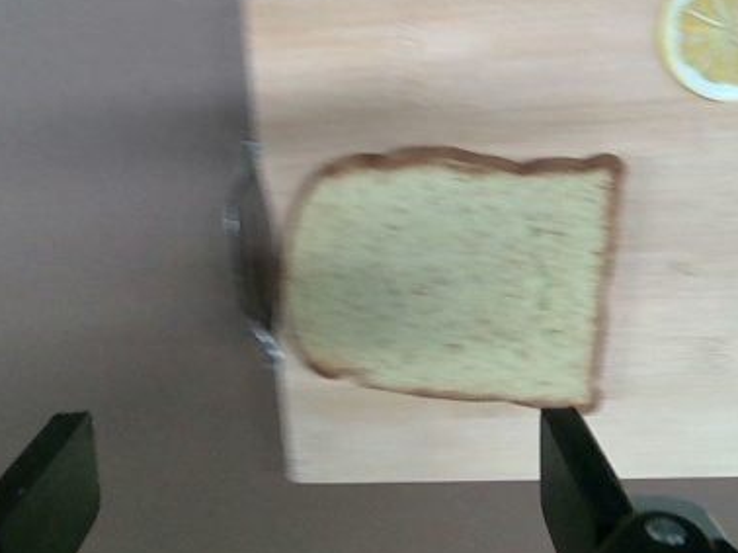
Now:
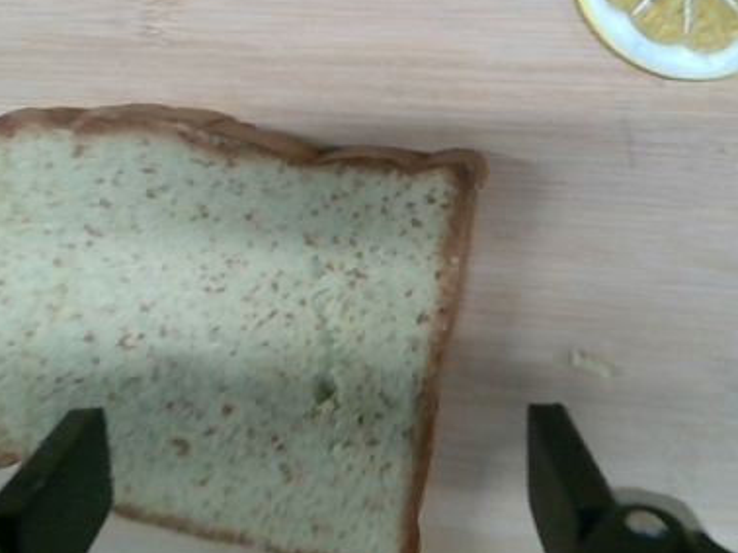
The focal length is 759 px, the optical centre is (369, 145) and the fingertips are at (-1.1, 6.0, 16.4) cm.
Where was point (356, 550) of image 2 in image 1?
[566, 392]
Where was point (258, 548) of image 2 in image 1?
[506, 401]
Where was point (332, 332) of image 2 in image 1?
[545, 269]
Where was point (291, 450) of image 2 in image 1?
[523, 340]
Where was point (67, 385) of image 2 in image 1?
[381, 322]
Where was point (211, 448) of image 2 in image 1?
[473, 346]
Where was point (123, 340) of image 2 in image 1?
[417, 290]
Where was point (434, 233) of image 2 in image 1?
[603, 205]
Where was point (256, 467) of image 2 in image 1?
[502, 354]
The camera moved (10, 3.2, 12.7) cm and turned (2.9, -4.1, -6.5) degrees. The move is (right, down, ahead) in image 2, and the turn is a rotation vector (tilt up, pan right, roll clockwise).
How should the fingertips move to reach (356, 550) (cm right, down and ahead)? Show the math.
In image 1: (566, 392)
Lens distortion: small
Without the rotation = (566, 392) rotated by (-2.9, 4.1, 6.5) degrees = (596, 466)
Parallax in x = 596 - 356 = 240 px
Pixels from centre = 596 - 369 = 227 px
Depth = (focal length * move right - pixels from centre * move ahead) / parallax = (759 * 10 - 227 * 12.7) / 240 = (7590 - 2882.9) / 240 = 4707.1 / 240 = 19.6 cm
Right of the camera = (x - centre x) * depth / focal length = (356 - 369) * 19.6 / 759 = -0.3 cm
Down from the camera = (y - centre y) * depth / focal length = (550 - 145) * 19.6 / 759 = 10.5 cm
Offset = (right, down, depth) - fingertips = (-0.3, 10.5, 19.6) - (-1.1, 6.0, 16.4) = (0.8, 4.5, 3.2) cm
If I closed now, would that point be between the fingertips? no
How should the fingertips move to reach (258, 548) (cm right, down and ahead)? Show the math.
In image 1: (506, 401)
Lens distortion: small
Without the rotation = (506, 401) rotated by (-2.9, 4.1, 6.5) degrees = (533, 466)
Parallax in x = 533 - 258 = 275 px
Pixels from centre = 533 - 369 = 164 px
Depth = (focal length * move right - pixels from centre * move ahead) / parallax = (759 * 10 - 164 * 12.7) / 275 = (7590 - 2082.8) / 275 = 5507.2 / 275 = 20.0 cm
Right of the camera = (x - centre x) * depth / focal length = (258 - 369) * 20.0 / 759 = -2.9 cm
Down from the camera = (y - centre y) * depth / focal length = (548 - 145) * 20.0 / 759 = 10.6 cm
Offset = (right, down, depth) - fingertips = (-2.9, 10.6, 20.0) - (-1.1, 6.0, 16.4) = (-1.8, 4.6, 3.6) cm
If I closed now, would that point be between the fingertips? no
